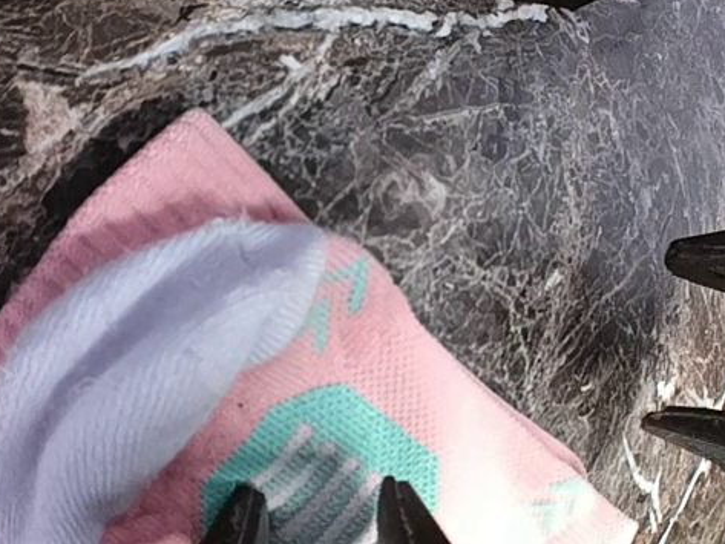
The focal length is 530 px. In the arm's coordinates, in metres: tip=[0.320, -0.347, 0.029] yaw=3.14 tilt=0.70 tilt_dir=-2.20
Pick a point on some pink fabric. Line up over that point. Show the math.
Pink fabric: pixel (501, 466)
Spot straight below the gripper: (315, 496)
Gap right in the picture ~ 0.048 m
Gap up in the picture ~ -0.003 m
Picture right, in the arm's axes = (cos(yaw), sin(yaw)) = (cos(3.14), sin(3.14)) = (-1.000, 0.002)
Picture up, in the arm's axes = (-sin(yaw), cos(yaw)) = (-0.002, -1.000)
Move = gap right * picture right + gap up * picture up = 0.048 * (-1.000, 0.002) + (-0.003) * (-0.002, -1.000) = (-0.048, 0.003) m
New position = tip + move = (0.320, -0.347) + (-0.048, 0.003) = (0.272, -0.344) m
Distance to move = sqrt((-0.048)**2 + 0.003**2) = 0.048 m
Lined up to begin with (within 0.02 m)? 0.048 >= 0.02, so no
